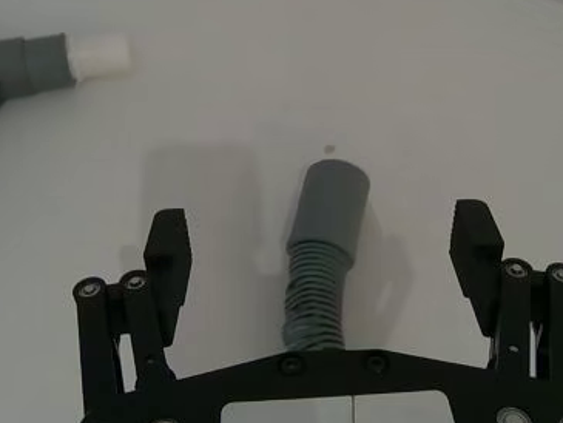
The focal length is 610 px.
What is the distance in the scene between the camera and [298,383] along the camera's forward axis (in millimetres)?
116

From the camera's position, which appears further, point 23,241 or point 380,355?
point 23,241

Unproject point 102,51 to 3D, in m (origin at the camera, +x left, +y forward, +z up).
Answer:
(0.082, 0.276, 0.074)

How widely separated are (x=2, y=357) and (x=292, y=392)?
0.15m

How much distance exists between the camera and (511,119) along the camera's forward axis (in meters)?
0.28

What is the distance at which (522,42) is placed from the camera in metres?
0.31

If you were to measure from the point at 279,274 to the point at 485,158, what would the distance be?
11.0 cm

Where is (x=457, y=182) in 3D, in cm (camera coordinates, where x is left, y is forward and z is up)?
(-7.8, 26.6, 1.3)

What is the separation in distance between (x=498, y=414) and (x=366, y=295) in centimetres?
12.9

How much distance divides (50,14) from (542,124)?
250mm

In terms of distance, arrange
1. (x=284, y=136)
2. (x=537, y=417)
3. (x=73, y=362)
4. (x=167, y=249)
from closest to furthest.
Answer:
(x=537, y=417)
(x=167, y=249)
(x=73, y=362)
(x=284, y=136)

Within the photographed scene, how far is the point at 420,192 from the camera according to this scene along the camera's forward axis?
10.36 inches

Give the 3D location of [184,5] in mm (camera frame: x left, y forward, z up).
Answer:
(51, 309, 107)

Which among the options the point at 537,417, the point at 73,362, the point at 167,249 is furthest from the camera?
the point at 73,362

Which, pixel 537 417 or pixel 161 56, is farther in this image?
pixel 161 56

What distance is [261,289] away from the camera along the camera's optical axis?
0.784ft

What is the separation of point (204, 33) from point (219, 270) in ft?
0.42

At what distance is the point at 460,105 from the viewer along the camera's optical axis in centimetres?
28.6

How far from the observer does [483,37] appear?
1.013ft

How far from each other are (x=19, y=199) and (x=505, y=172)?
210 millimetres

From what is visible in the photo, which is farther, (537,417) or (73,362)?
(73,362)

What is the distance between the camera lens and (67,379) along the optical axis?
220mm

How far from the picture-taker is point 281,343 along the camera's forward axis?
23.0 cm
